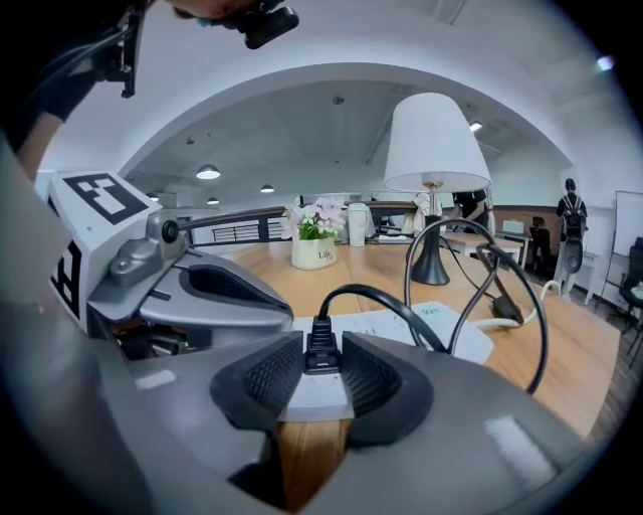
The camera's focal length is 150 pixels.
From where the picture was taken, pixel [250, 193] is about 5.26 m away.
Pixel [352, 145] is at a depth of 3.75 m.
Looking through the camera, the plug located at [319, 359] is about 0.10 m away.
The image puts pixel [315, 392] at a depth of 0.07 m.
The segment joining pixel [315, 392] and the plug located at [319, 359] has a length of 0.03 m.
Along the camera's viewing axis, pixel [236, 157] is 3.51 m out.
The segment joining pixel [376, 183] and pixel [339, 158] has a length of 1.68 m.
